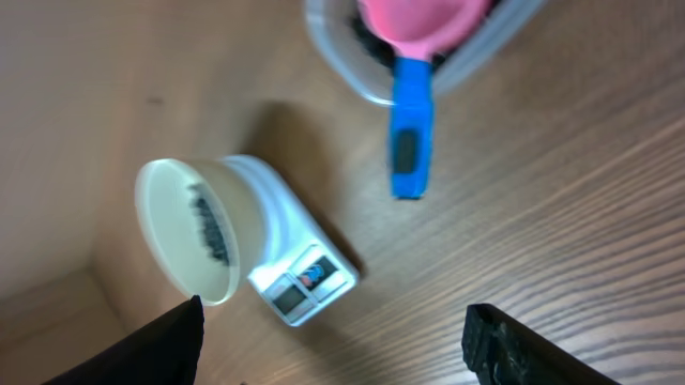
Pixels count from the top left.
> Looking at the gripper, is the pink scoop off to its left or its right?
Right
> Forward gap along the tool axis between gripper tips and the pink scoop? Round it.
Around 16 cm
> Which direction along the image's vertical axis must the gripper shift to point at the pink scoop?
Up
